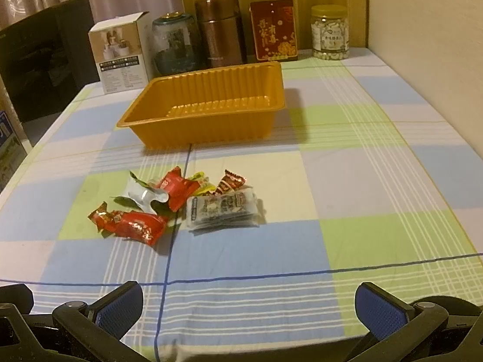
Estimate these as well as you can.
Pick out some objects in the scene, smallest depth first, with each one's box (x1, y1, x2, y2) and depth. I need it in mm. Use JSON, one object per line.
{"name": "red candy wrapper", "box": [88, 202, 167, 246], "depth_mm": 363}
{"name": "clear plastic snack packet", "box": [186, 187, 258, 231], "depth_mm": 377}
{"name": "red candy wrapper", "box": [156, 167, 200, 212], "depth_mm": 396}
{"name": "red candy wrapper", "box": [213, 170, 246, 194], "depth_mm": 421}
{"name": "orange plastic basket", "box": [117, 62, 285, 149], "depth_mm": 628}
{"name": "white cardboard box", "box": [89, 12, 154, 94], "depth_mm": 686}
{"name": "plastic jar yellow lid", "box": [311, 4, 348, 18], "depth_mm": 691}
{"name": "glass jar", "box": [311, 4, 349, 60], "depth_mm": 706}
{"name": "glass jar", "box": [152, 12, 203, 76], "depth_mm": 711}

